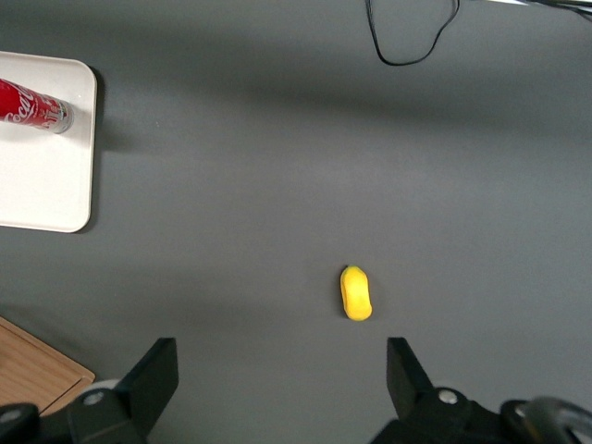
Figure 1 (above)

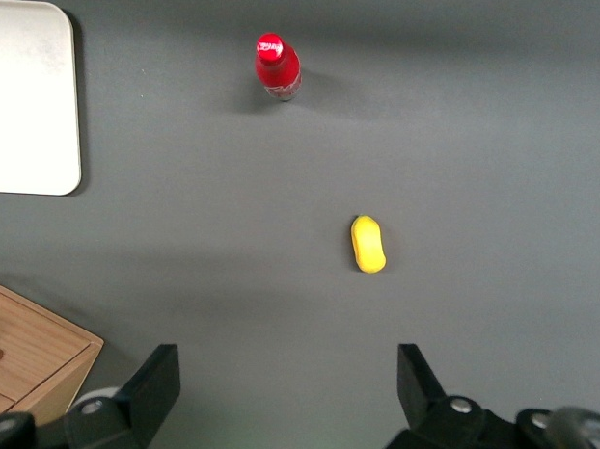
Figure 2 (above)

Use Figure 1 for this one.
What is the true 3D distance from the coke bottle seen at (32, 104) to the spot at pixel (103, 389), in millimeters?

520

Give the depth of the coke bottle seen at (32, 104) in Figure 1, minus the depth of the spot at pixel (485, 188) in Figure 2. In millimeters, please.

-84

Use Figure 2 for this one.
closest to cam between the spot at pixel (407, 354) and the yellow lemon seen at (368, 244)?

spot at pixel (407, 354)

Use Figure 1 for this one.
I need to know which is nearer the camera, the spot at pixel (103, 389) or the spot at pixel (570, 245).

spot at pixel (103, 389)

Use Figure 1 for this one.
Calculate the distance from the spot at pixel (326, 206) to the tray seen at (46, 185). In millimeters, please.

449

